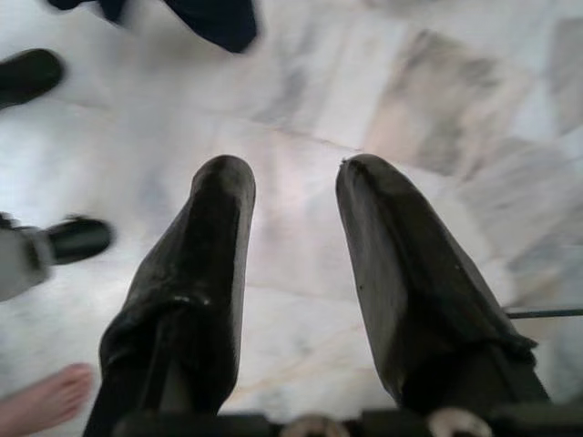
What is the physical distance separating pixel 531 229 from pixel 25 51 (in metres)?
1.103

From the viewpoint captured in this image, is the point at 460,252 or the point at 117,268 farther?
the point at 117,268

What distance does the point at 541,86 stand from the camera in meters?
0.893

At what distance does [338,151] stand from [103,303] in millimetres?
527

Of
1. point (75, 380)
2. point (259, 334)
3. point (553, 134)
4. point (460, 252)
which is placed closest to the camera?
point (460, 252)

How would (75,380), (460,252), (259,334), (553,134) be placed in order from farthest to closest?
1. (553,134)
2. (259,334)
3. (75,380)
4. (460,252)

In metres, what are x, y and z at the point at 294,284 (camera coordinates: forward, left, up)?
(0.752, -0.007, -0.147)

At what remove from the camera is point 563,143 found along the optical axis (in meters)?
0.915

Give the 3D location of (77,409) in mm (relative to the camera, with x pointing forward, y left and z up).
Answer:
(624, 363, -335)

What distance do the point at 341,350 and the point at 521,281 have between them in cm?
48.2

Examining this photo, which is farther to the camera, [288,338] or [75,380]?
[288,338]

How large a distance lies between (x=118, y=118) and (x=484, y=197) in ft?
2.612

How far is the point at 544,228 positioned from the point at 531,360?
1011mm

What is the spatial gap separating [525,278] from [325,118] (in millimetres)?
629

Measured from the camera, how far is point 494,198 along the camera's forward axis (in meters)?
0.868

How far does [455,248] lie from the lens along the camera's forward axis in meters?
0.072

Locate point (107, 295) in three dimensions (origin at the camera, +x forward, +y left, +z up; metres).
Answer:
(0.642, 0.322, -0.145)

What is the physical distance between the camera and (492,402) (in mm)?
66

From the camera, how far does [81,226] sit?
1.989 ft

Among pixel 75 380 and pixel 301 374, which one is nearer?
pixel 75 380

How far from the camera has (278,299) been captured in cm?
74.6

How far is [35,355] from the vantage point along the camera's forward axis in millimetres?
621

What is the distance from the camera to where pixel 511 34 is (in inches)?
34.16
